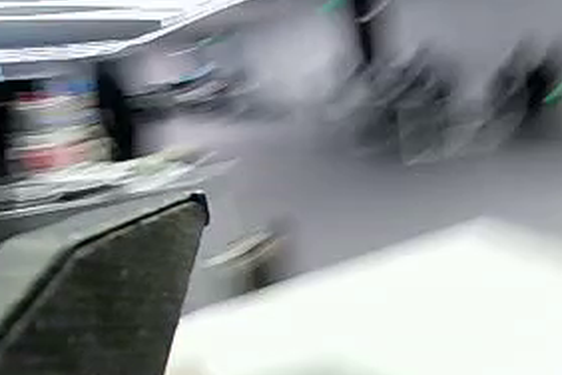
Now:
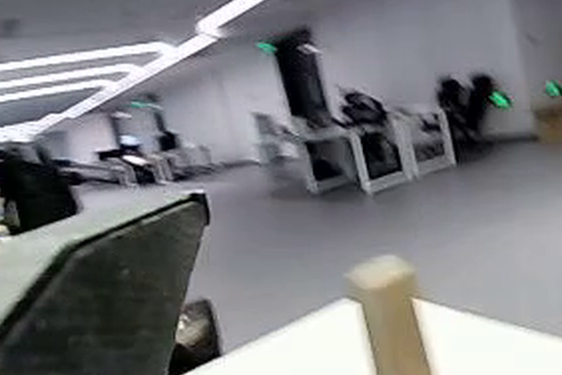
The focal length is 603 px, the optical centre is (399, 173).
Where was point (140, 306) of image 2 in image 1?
on the gripper
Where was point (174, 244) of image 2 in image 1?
on the gripper
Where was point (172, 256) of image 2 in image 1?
on the gripper
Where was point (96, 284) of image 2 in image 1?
on the gripper
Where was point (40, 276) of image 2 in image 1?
on the gripper
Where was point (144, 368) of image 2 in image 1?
on the gripper
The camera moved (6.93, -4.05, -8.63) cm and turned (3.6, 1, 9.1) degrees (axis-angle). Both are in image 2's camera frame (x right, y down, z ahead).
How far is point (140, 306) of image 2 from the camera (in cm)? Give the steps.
In image 1: it moves with the camera, so can't triangulate
Estimated depth ≈ 7.9 cm
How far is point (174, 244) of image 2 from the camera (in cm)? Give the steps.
In image 1: it moves with the camera, so can't triangulate
Estimated depth ≈ 8.9 cm
